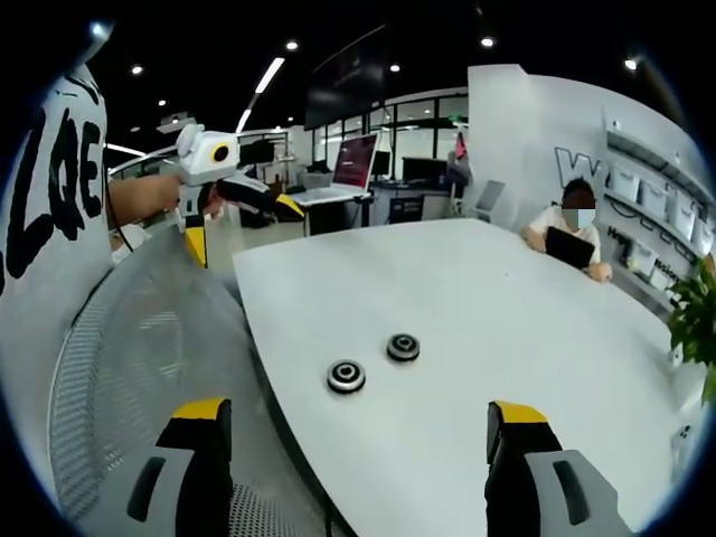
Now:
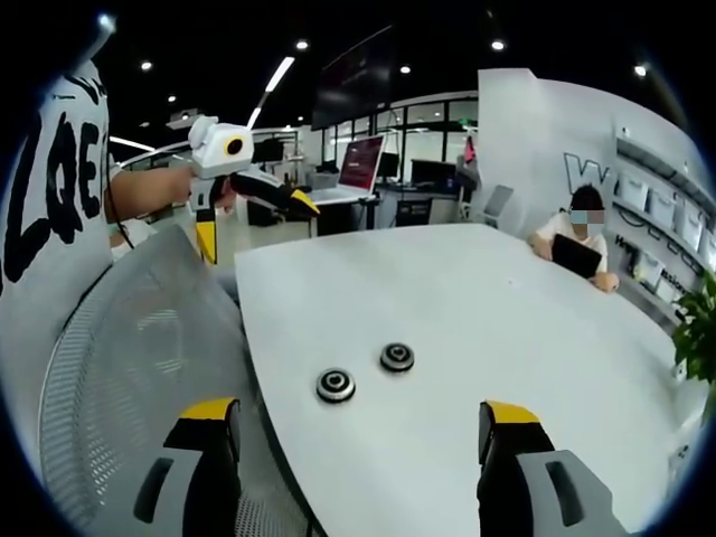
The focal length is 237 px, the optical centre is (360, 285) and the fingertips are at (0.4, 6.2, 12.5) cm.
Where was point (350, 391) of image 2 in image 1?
[361, 381]
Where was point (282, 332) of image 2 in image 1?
[287, 328]
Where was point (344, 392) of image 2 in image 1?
[355, 383]
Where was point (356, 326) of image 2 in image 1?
[360, 319]
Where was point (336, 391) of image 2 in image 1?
[347, 381]
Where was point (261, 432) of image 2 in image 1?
[269, 427]
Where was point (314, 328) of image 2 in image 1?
[319, 322]
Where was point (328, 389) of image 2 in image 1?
[339, 380]
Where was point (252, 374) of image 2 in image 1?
[259, 369]
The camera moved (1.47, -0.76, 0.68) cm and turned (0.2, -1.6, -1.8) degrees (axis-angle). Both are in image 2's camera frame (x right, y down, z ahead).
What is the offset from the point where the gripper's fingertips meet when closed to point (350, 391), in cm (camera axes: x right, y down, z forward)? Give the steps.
Match in image 1: (361, 381)
Lens distortion: small
With the camera's turn undone = (361, 381) rotated by (-0.2, 1.6, 1.8) degrees = (365, 382)
Parallax in x = 365 − 350 = 15 px
Pixels from centre = 365 − 360 = 5 px
Depth = (focal length × move right − pixels from centre × move ahead) ÷ parallax = (237 × 1.47 − 5 × 0.68) ÷ 15 = (348.39 − 3.4) ÷ 15 = 344.99 ÷ 15 = 23.0 cm
Right of the camera ≈ -1.0 cm
Down from the camera ≈ 11.0 cm
From the fingertips = (right, down, depth) − fingertips = (-1.0, 11.0, 23.0) − (0.4, 6.2, 12.5) = (-1.4, 4.8, 10.5) cm
Between the fingers? no
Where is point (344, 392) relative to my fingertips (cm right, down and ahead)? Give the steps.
Match in image 1: (355, 383)
Lens distortion: small
With the camera's turn undone = (355, 383) rotated by (-0.2, 1.6, 1.8) degrees = (359, 384)
Parallax in x = 359 − 344 = 15 px
Pixels from centre = 359 − 360 = -1 px
Depth = (focal length × move right − pixels from centre × move ahead) ÷ parallax = (237 × 1.47 − (-1) × 0.68) ÷ 15 = (348.39 − (-0.68)) ÷ 15 = 349.07 ÷ 15 = 23.3 cm
Right of the camera ≈ -1.7 cm
Down from the camera ≈ 11.3 cm
From the fingertips = (right, down, depth) − fingertips = (-1.7, 11.3, 23.3) − (0.4, 6.2, 12.5) = (-2.1, 5.1, 10.8) cm
Between the fingers? no
